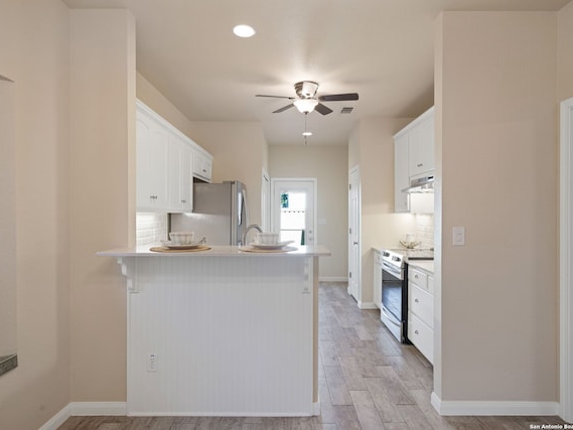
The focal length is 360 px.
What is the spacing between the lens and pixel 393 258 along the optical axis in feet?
13.2

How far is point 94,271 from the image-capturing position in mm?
2389

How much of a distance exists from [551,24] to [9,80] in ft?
10.8

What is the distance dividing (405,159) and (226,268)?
303cm

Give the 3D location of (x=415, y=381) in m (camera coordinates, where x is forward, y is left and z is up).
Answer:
(2.89, -1.05, -1.35)

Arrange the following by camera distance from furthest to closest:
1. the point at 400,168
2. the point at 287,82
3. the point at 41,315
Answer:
the point at 400,168
the point at 287,82
the point at 41,315

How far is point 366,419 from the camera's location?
2339 mm

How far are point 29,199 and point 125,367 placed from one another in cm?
120

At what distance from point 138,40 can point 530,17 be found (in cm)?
283

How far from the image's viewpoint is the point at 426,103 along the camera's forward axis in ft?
14.5

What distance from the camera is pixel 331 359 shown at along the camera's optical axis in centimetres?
336

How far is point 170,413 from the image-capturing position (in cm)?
239

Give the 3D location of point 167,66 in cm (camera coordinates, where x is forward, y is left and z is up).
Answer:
(333, 109, 136)

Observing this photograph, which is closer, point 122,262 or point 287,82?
point 122,262

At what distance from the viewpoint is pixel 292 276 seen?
93.3 inches

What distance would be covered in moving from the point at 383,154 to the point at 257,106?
6.16 feet

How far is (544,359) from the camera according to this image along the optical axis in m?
2.36

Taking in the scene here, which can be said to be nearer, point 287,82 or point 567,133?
point 567,133

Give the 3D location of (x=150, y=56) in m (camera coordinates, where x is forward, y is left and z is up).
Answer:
(3.13, 1.17, 1.36)

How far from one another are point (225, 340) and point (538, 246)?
2189mm

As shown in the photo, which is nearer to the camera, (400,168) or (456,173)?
(456,173)

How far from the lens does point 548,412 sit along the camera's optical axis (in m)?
2.34

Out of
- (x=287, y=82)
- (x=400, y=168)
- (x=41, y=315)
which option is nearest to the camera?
(x=41, y=315)
